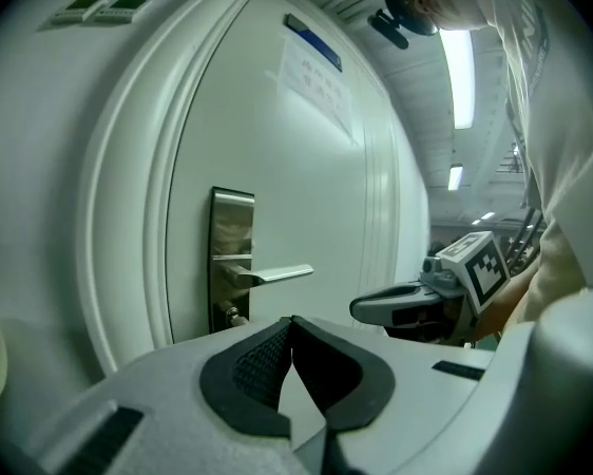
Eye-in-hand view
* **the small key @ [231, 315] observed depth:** 23 cm
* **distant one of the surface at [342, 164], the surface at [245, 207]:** the surface at [342, 164]
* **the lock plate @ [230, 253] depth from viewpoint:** 23 cm
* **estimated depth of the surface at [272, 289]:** 30 cm
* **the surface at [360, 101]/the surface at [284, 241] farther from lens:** the surface at [360, 101]
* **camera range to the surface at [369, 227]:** 59 cm
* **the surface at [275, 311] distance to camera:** 31 cm
